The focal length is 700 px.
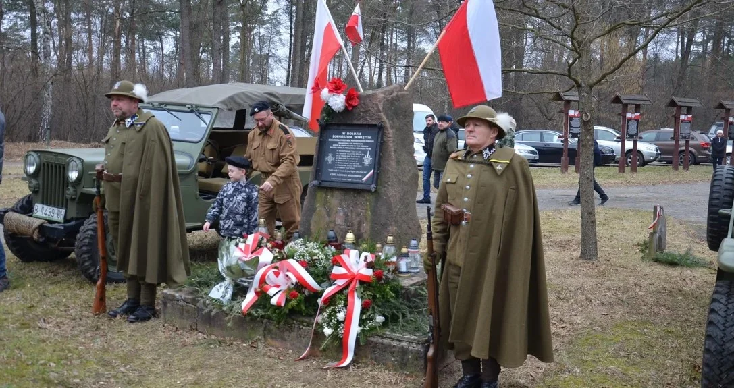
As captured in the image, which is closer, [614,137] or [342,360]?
[342,360]

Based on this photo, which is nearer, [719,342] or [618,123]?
[719,342]

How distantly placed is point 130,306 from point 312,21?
91.3 feet

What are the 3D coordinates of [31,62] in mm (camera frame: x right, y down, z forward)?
(-10874, -4266, 22656)

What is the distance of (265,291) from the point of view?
5066 millimetres

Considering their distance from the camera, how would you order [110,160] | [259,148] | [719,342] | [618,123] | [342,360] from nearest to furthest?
1. [719,342]
2. [342,360]
3. [110,160]
4. [259,148]
5. [618,123]

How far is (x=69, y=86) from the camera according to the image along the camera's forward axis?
24250mm

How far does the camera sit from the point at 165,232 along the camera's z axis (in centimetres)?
573

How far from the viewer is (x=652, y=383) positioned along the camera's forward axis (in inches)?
174

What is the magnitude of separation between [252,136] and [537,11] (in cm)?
323

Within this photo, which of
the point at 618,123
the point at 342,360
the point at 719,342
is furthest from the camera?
the point at 618,123

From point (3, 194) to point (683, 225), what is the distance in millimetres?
11632

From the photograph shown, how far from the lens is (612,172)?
21.0m

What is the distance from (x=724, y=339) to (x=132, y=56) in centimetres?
2561

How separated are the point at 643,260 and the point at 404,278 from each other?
4.05 m

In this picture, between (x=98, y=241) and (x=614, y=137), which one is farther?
(x=614, y=137)

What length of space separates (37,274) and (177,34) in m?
28.5

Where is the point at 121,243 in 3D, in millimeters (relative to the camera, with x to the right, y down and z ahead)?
(-1999, 402, 5703)

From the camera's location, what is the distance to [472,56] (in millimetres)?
5891

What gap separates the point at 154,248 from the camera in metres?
5.60

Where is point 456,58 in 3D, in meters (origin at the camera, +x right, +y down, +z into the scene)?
(0.76, -1.16, 5.95)

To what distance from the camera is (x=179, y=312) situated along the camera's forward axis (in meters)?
5.51

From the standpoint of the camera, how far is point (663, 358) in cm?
488
